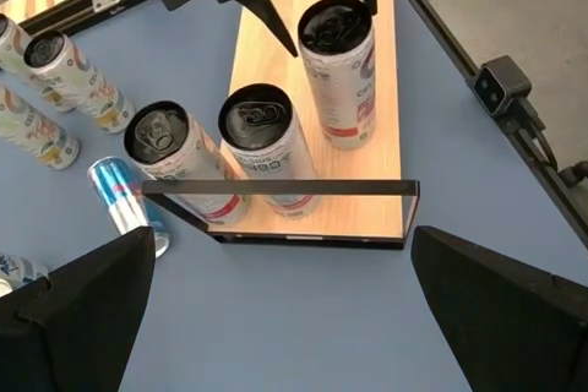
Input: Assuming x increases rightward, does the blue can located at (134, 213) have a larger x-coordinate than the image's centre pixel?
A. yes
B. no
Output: B. no
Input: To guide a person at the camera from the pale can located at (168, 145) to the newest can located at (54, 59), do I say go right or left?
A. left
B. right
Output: A. left
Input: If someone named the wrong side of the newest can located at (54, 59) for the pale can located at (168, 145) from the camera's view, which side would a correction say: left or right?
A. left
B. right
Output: B. right
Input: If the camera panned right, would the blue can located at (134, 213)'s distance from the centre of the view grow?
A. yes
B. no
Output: A. yes
